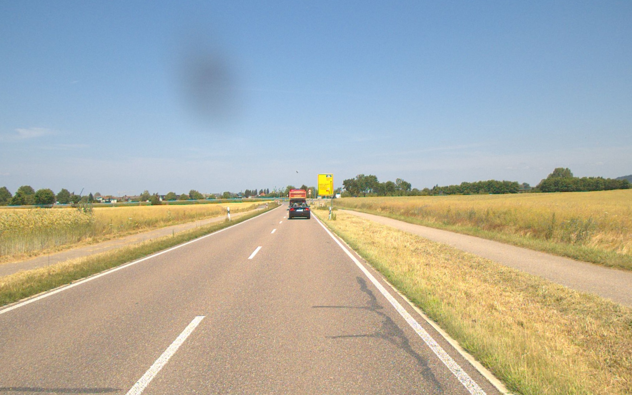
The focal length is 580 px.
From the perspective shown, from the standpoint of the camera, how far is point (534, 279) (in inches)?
475

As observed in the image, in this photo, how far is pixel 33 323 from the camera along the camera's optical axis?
737cm

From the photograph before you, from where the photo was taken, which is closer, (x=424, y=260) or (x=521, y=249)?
(x=424, y=260)

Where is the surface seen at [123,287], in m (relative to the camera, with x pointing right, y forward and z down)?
(-3.44, 10.35, 1.54)

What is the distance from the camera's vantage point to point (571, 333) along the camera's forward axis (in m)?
7.20

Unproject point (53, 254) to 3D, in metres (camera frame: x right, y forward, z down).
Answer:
(-10.26, 22.59, 2.12)

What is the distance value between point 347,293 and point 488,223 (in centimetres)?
2151

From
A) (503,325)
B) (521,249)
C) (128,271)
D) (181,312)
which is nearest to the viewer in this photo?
(503,325)

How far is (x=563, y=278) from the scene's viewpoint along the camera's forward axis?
1252cm

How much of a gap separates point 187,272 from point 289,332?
628cm

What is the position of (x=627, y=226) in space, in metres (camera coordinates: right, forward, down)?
(10.46, 19.54, 0.94)

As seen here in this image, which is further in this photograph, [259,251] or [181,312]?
[259,251]

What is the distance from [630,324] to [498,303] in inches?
70.6

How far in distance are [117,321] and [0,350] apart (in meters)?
1.56

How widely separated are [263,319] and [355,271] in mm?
5370

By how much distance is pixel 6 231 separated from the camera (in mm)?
21857

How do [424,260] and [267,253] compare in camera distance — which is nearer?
[424,260]

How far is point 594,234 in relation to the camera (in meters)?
19.6

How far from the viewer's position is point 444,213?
125 ft

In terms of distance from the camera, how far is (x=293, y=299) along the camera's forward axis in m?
8.95

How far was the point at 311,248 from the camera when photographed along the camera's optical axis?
18.7 meters

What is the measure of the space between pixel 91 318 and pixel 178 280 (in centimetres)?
368

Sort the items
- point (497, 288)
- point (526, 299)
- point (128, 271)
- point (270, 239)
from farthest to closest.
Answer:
point (270, 239)
point (128, 271)
point (497, 288)
point (526, 299)
